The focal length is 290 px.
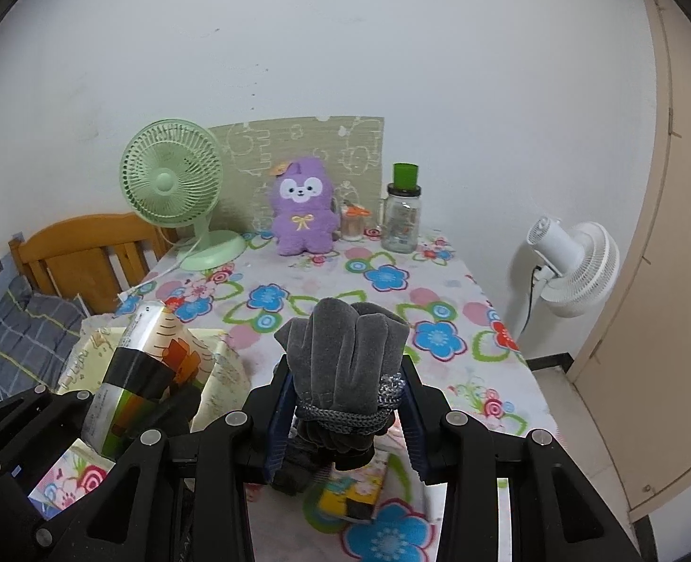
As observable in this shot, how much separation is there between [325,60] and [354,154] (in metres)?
0.244

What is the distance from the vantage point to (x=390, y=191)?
57.1cm

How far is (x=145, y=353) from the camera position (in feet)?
0.316

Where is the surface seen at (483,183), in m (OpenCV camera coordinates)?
(0.371, -0.263, 0.689)

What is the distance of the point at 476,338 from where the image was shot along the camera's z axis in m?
0.402

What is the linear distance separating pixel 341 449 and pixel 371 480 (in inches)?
6.83

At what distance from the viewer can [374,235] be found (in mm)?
707

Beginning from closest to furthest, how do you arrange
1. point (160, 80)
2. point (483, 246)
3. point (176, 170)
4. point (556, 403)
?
point (176, 170) → point (160, 80) → point (483, 246) → point (556, 403)

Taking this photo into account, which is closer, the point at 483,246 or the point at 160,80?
the point at 160,80

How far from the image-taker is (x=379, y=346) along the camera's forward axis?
9.3 centimetres

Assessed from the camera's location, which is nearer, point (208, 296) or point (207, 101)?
point (208, 296)

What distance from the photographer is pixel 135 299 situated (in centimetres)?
48.5

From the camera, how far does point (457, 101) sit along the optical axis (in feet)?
1.876

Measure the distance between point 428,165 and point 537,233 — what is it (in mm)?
339

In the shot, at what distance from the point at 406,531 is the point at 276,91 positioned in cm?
78.5

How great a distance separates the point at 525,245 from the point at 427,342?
0.630 metres

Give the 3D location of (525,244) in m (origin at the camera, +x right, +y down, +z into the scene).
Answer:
(0.567, -0.120, 0.788)

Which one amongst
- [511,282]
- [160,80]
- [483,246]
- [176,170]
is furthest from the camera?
[511,282]

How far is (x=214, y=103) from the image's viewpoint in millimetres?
549

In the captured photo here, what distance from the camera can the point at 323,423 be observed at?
0.092m

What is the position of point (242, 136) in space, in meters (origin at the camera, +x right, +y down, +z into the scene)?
(-0.246, -0.347, 0.604)

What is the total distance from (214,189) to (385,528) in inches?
22.30

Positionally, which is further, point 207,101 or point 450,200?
point 450,200
